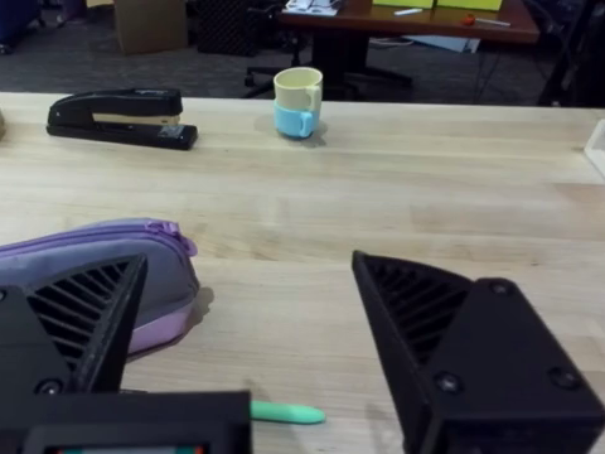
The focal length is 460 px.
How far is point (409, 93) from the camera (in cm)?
256.8
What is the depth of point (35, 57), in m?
3.22
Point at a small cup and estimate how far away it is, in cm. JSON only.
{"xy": [295, 121], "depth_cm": 53.4}
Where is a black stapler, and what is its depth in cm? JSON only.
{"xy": [130, 117], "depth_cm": 53.8}
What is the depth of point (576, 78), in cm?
210.5
